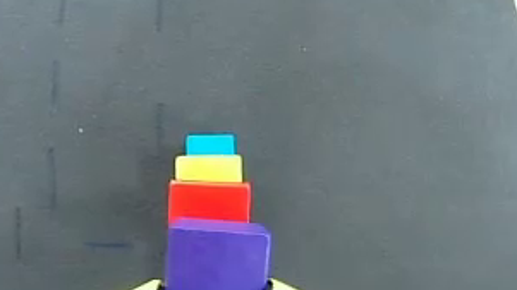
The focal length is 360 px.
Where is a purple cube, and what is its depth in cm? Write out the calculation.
Location: (217, 259)
Opposite edges: (165, 270), (266, 277)
Span in pixels = √((266 − 165)² + (277 − 270)²) = 101 px
Real span ≈ 3.2 cm
Depth = focal length × real span ÷ span in pixels = 360 × 3.2 ÷ 101 = 11.4 cm
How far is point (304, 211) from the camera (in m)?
0.253
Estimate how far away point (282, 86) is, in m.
0.264
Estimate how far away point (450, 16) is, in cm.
27.3
